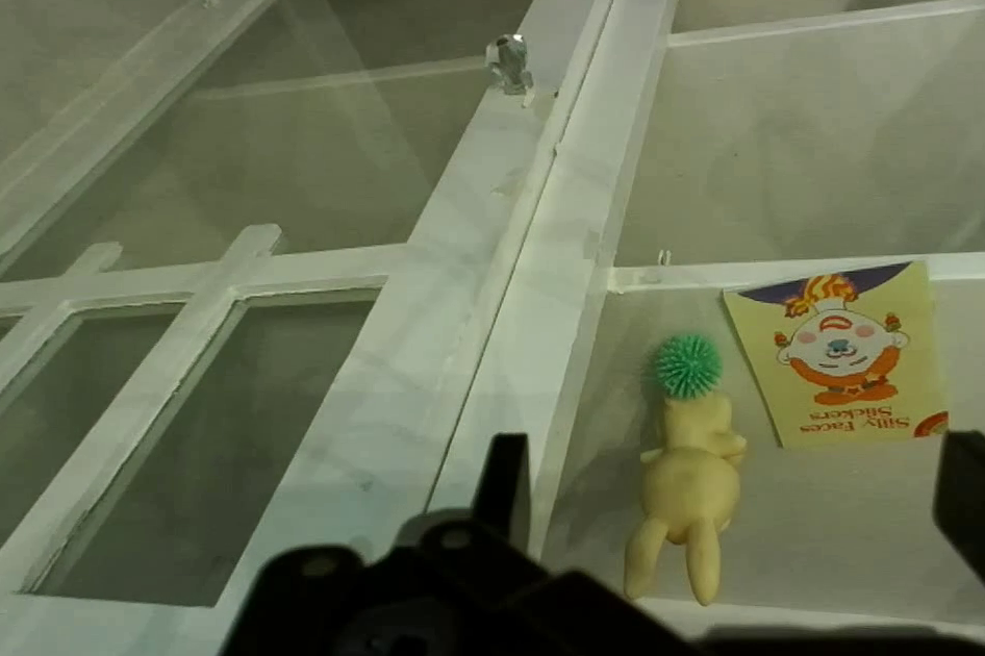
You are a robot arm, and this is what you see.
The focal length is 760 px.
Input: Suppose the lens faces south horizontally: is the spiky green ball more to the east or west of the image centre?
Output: west
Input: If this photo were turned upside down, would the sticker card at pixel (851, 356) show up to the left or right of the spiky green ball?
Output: left
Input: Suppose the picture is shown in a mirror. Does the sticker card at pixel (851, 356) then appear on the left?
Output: yes
